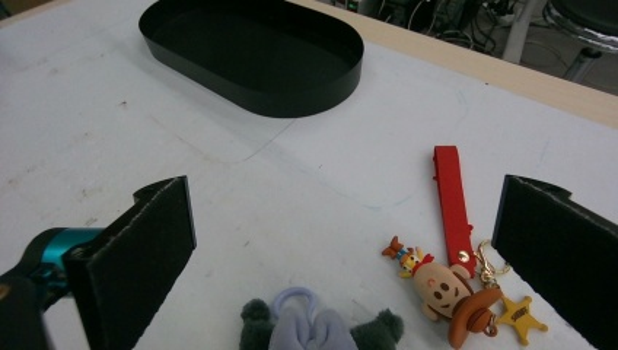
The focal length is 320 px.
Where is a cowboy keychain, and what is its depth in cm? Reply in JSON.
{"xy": [443, 286], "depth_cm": 18.4}
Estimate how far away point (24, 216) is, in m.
0.252
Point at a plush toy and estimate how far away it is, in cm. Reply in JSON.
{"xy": [317, 328], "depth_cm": 15.4}
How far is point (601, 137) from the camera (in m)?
0.276
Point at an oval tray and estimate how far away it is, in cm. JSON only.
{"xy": [306, 98], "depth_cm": 29.1}
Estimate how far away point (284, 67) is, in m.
0.357
